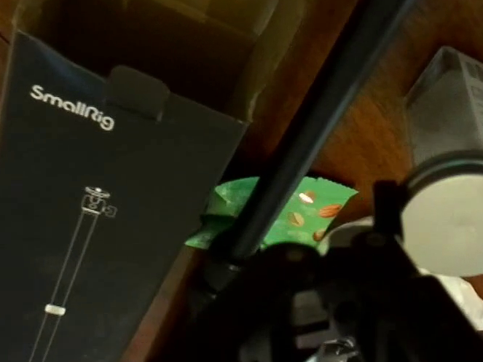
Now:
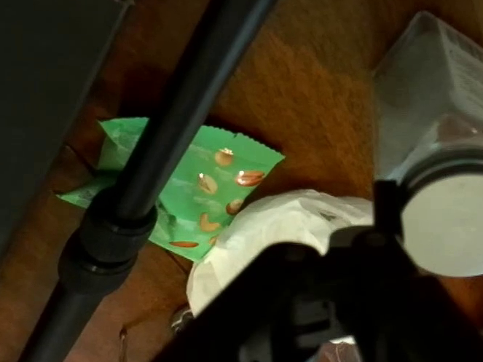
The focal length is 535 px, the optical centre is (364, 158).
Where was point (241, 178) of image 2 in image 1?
[322, 211]
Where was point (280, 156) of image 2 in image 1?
[354, 191]
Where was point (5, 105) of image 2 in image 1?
[158, 198]
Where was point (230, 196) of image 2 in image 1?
[315, 226]
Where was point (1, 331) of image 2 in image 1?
[131, 341]
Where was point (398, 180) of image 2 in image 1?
on the gripper
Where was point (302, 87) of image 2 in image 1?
[369, 136]
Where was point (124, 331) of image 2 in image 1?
hidden
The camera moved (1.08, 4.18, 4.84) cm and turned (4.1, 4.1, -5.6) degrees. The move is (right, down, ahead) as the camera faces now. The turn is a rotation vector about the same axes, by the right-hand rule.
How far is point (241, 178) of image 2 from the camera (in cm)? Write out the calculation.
Match in image 1: (322, 211)
Lens distortion: small
Corrected for the turn = (322, 211) rotated by (-4.1, -4.1, 5.6) degrees = (276, 244)
Shift in y = 244 - 178 = 66 px
Pixels from centre = 244 - 158 = 86 px
Depth = (focal length * move down - pixels from centre * move ahead) / shift = (535 * 4.18 - 86 * 4.84) / 66 = (2236.3 - 416.24) / 66 = 1820.06 / 66 = 27.6 cm
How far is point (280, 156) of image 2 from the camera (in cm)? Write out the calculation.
Match in image 1: (354, 191)
Lens distortion: small
Corrected for the turn = (354, 191) rotated by (-4.1, -4.1, 5.6) degrees = (310, 227)
Shift in y = 227 - 156 = 71 px
Pixels from centre = 227 - 158 = 69 px
Depth = (focal length * move down - pixels from centre * move ahead) / shift = (535 * 4.18 - 69 * 4.84) / 71 = (2236.3 - 333.96) / 71 = 1902.34 / 71 = 26.8 cm
